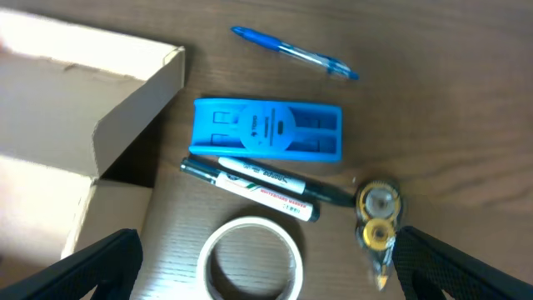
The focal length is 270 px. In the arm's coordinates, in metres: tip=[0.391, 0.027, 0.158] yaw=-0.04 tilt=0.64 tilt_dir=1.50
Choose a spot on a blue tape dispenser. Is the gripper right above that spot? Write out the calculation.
Blue tape dispenser: at (245, 127)
Going straight down, the gripper lands at: (261, 223)
Offset right in the picture: about -0.014 m
Offset up in the picture: about 0.085 m
Picture right, in the arm's axes = (cos(yaw), sin(yaw)) = (cos(-0.04), sin(-0.04)) = (0.999, -0.040)
Picture up, in the arm's axes = (-sin(yaw), cos(yaw)) = (0.040, 0.999)
Move = offset right * picture right + offset up * picture up = -0.014 * (0.999, -0.040) + 0.085 * (0.040, 0.999) = (-0.011, 0.085) m
Goal = tip + move = (0.391, 0.027) + (-0.011, 0.085) = (0.380, 0.112) m
Length of the move = sqrt((-0.011)^2 + 0.085^2) = 0.086 m
Lined up (within 0.02 m)? 0.086 >= 0.02, so no
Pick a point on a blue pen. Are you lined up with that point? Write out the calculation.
Blue pen: at (336, 67)
Going straight down, the gripper lands at: (261, 223)
Offset right in the picture: about 0.078 m
Offset up in the picture: about 0.158 m
Picture right, in the arm's axes = (cos(yaw), sin(yaw)) = (cos(-0.04), sin(-0.04)) = (0.999, -0.040)
Picture up, in the arm's axes = (-sin(yaw), cos(yaw)) = (0.040, 0.999)
Move = offset right * picture right + offset up * picture up = 0.078 * (0.999, -0.040) + 0.158 * (0.040, 0.999) = (0.084, 0.155) m
Goal = tip + move = (0.391, 0.027) + (0.084, 0.155) = (0.475, 0.182) m
Length of the move = sqrt(0.084^2 + 0.155^2) = 0.176 m
Lined up (within 0.02 m)? 0.176 >= 0.02, so no
